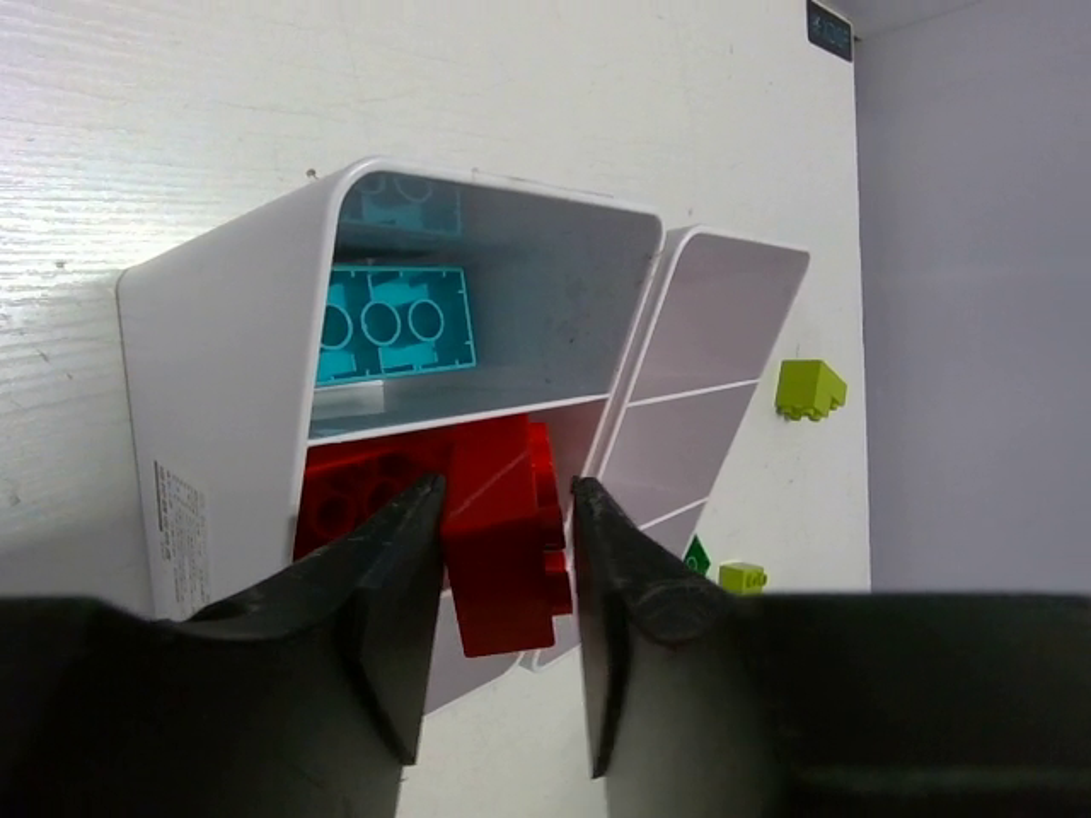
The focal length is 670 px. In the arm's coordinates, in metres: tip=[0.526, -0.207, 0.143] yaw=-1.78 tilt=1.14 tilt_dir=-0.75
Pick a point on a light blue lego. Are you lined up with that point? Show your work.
Light blue lego: at (396, 322)
Where the gripper would land if lowered straight down: (508, 490)
Error right in the image: about 0.010 m (as if seen from straight overhead; perspective puts the point's pixel left of the landing spot)
Error up in the image: about 0.044 m
Image right, in the arm's axes = (cos(yaw), sin(yaw)) = (cos(-1.78), sin(-1.78)) = (-0.208, -0.978)
Image up, in the arm's axes = (-sin(yaw), cos(yaw)) = (0.978, -0.208)
Move = error right * image right + error up * image up = 0.010 * (-0.208, -0.978) + 0.044 * (0.978, -0.208) = (0.041, -0.019) m
Goal = tip + move = (0.526, -0.207) + (0.041, -0.019) = (0.567, -0.226) m
Distance to move = sqrt(0.041^2 + (-0.019)^2) = 0.045 m
Lined up (within 0.02 m)? 0.045 >= 0.02, so no
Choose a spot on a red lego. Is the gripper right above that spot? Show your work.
Red lego: at (502, 529)
Where the gripper would land if lowered straight down: (508, 490)
Error right in the image: about -0.017 m
Error up in the image: about -0.005 m
Image right, in the arm's axes = (cos(yaw), sin(yaw)) = (cos(-1.78), sin(-1.78)) = (-0.208, -0.978)
Image up, in the arm's axes = (-sin(yaw), cos(yaw)) = (0.978, -0.208)
Move = error right * image right + error up * image up = -0.017 * (-0.208, -0.978) + (-0.005) * (0.978, -0.208) = (-0.001, 0.018) m
Goal = tip + move = (0.526, -0.207) + (-0.001, 0.018) = (0.525, -0.189) m
Distance to move = sqrt((-0.001)^2 + 0.018^2) = 0.018 m
Lined up (within 0.02 m)? 0.018 < 0.02, so yes
